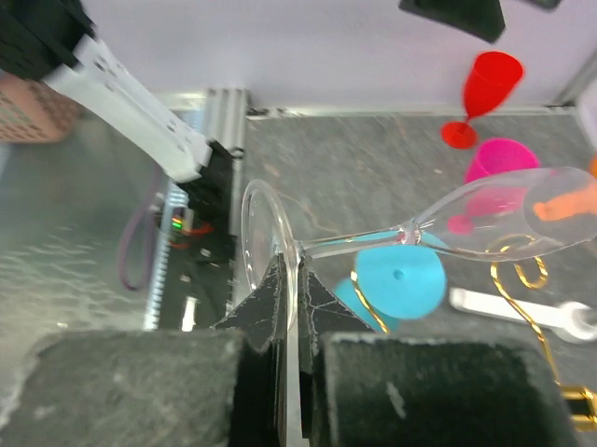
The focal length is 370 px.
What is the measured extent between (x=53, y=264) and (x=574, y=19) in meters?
1.028

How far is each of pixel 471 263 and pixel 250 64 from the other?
572 mm

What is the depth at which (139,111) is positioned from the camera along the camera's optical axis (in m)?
0.427

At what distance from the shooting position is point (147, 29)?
2.223 ft

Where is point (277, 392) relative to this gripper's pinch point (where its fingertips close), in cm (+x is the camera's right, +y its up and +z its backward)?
(-0.1, -1.0, 9.3)

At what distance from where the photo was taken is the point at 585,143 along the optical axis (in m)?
0.730

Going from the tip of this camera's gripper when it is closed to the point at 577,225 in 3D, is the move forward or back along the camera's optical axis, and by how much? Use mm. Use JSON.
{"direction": "forward", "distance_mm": 56}

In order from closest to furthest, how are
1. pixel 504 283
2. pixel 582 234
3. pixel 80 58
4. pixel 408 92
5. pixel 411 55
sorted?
pixel 582 234, pixel 80 58, pixel 504 283, pixel 411 55, pixel 408 92

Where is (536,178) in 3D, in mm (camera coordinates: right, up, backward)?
(137, 27, -207)

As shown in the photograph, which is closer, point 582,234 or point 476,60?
point 582,234

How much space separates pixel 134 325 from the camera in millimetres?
550

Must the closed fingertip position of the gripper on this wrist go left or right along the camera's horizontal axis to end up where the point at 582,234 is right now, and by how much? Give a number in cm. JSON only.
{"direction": "right", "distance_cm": 16.4}

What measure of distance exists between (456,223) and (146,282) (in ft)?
1.712

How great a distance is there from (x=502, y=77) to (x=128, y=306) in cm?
73.6

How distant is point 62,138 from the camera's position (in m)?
0.731

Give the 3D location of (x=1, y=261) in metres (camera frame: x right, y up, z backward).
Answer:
(-0.498, -0.061, -0.604)

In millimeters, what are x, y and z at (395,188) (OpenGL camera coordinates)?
(182, 67, -677)

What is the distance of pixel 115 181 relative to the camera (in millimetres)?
683

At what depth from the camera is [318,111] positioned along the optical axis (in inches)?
30.87

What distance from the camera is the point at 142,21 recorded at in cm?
66.5

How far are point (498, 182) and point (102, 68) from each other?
0.402 metres

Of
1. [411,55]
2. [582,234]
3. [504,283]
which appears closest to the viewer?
[582,234]

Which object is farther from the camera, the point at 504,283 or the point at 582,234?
the point at 504,283

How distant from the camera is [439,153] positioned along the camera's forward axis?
71.8 cm

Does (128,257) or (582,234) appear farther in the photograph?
(128,257)

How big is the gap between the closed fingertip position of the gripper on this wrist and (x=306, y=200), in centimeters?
52.0

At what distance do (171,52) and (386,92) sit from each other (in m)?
0.464
